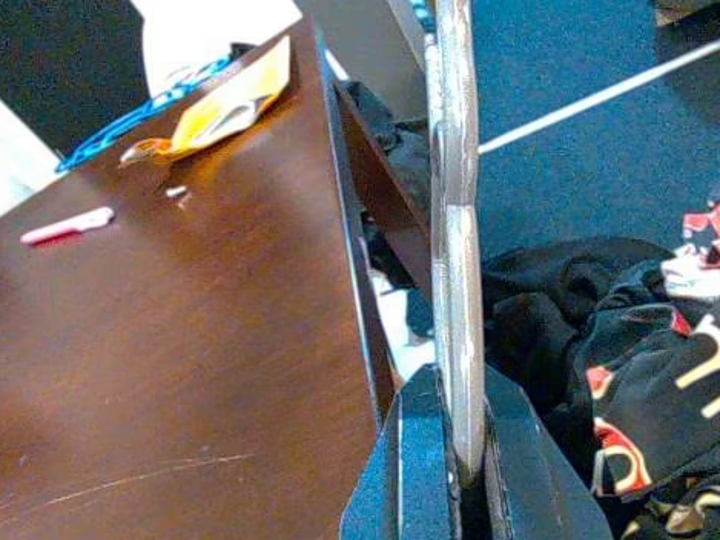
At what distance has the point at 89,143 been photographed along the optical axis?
0.877 meters

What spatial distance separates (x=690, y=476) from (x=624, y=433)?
35 millimetres

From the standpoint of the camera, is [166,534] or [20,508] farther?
[20,508]

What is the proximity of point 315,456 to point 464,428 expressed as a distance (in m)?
0.143

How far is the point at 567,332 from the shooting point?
454 millimetres

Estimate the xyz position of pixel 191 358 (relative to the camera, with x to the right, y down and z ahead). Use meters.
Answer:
(-0.080, 0.042, 0.300)

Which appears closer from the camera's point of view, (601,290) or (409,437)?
(409,437)

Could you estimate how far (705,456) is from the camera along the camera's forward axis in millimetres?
270

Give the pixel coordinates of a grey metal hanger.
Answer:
[455, 247]

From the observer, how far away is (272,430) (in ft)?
0.754

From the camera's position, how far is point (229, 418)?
250 millimetres

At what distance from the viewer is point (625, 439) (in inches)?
11.49

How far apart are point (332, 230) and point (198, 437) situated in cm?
11.9

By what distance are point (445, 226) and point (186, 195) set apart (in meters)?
0.441

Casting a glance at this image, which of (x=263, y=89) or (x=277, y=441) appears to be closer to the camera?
(x=277, y=441)

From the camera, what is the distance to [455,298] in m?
0.076

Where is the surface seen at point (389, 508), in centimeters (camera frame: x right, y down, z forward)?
(0.3, 2.8, 7.3)

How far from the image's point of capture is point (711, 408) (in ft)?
0.873
